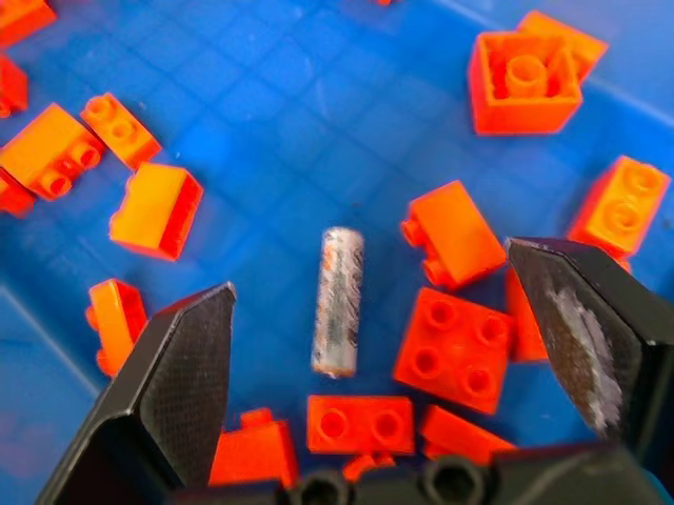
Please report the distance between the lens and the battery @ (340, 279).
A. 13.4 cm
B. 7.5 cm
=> A
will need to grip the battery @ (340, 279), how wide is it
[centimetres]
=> 1.3 cm.
